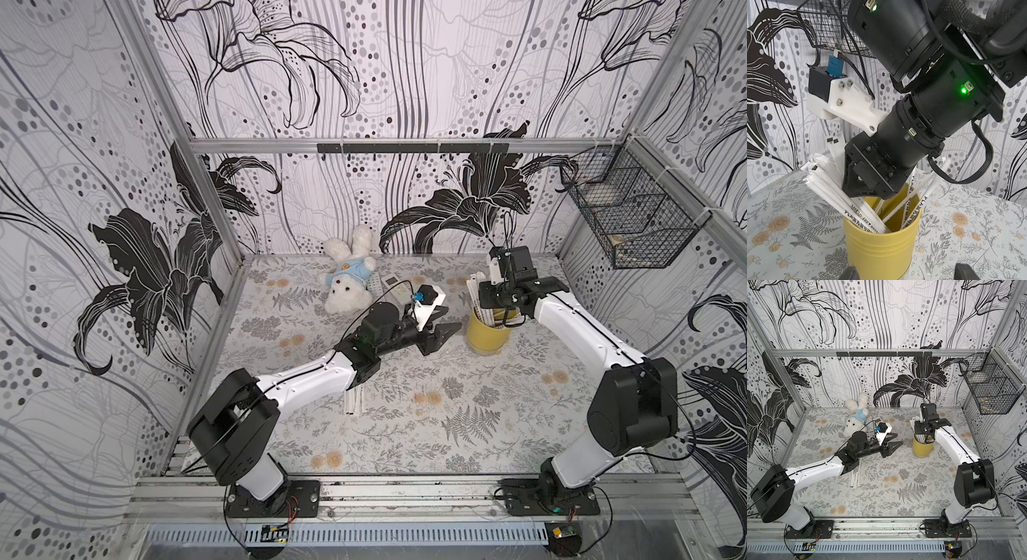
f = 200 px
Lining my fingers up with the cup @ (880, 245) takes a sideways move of 0.030 m left.
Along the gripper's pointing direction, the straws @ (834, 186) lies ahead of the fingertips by 0.132 m.
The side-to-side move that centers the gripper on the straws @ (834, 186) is 0.083 m left.
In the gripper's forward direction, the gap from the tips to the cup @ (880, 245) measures 0.111 m.
